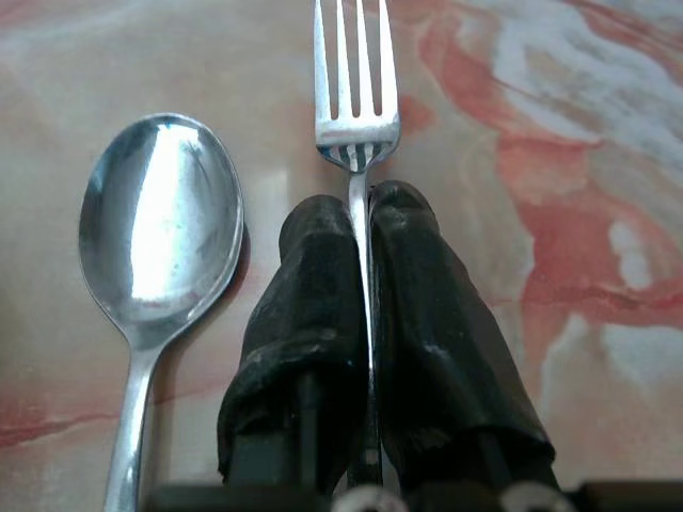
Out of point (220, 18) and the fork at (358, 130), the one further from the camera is point (220, 18).
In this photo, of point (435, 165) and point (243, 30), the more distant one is point (243, 30).
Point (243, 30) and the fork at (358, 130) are 83 millimetres apart.
